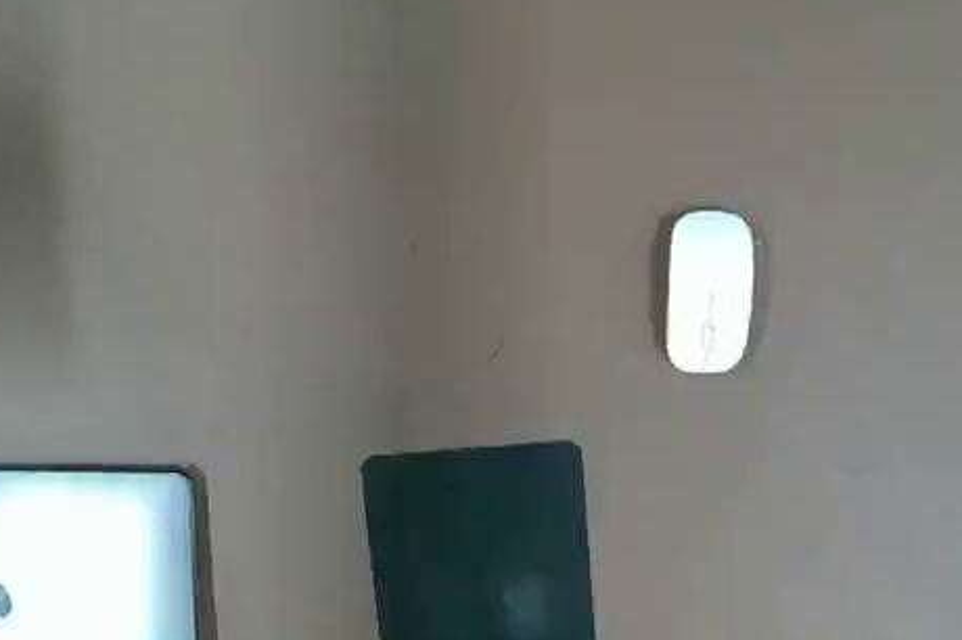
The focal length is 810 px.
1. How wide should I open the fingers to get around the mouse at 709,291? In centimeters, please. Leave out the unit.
6.5
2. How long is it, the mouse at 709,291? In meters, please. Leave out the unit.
0.115
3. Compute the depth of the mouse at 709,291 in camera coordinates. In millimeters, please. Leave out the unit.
574
